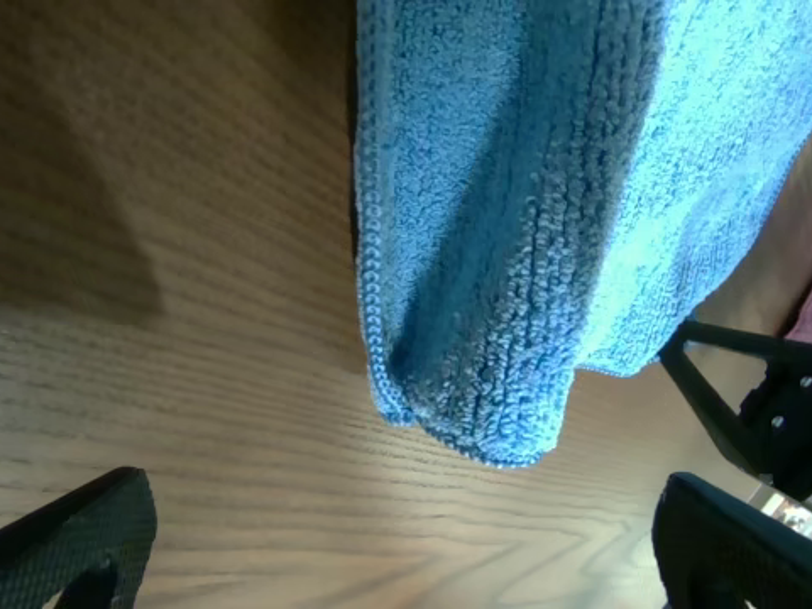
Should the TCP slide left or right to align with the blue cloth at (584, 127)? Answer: Right
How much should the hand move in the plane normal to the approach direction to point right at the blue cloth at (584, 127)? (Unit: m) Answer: 0.039m right, then 0.055m up
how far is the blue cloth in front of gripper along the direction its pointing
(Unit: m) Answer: 0.047m
